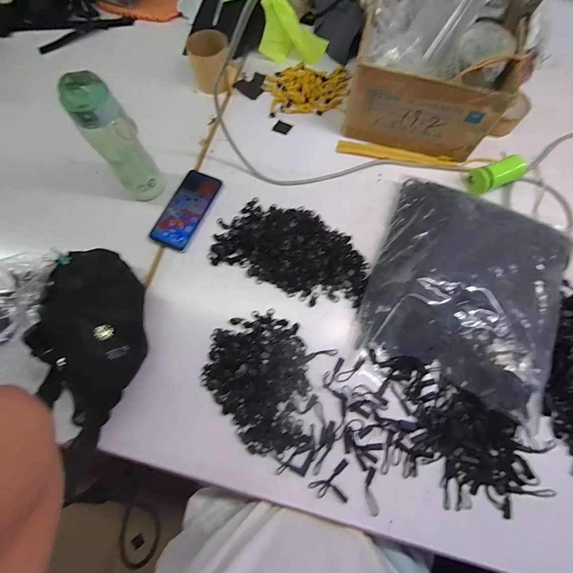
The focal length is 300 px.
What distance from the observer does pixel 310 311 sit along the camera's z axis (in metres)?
0.50

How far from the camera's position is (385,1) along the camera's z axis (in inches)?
20.72

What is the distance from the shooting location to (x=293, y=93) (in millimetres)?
646

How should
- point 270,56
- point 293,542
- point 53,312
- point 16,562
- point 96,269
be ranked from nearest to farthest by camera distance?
point 16,562
point 293,542
point 53,312
point 96,269
point 270,56

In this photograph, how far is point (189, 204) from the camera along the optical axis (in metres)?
0.56

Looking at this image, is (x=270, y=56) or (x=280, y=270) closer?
(x=280, y=270)

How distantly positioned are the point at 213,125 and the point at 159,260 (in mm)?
317

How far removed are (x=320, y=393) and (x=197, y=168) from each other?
1.563 feet

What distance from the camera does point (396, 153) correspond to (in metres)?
0.61

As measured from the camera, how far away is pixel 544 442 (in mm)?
438

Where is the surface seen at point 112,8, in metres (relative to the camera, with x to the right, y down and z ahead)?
(-0.443, -0.708, 0.762)

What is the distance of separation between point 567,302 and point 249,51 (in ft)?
2.71

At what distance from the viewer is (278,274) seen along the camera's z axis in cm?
51.1

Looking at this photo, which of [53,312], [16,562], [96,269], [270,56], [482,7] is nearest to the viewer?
[16,562]

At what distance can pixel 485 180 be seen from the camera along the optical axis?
54.9cm

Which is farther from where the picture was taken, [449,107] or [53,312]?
[449,107]

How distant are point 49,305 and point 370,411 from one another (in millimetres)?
481

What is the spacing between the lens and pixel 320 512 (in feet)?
1.33

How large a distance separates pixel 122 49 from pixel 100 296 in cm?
64.5

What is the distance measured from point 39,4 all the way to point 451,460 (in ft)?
4.34

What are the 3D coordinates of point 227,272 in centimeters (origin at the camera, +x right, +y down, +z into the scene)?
(-10.4, -2.4, 52.4)

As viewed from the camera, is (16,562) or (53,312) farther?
(53,312)

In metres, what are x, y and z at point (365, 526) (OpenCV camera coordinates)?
(0.106, 0.320, 0.399)
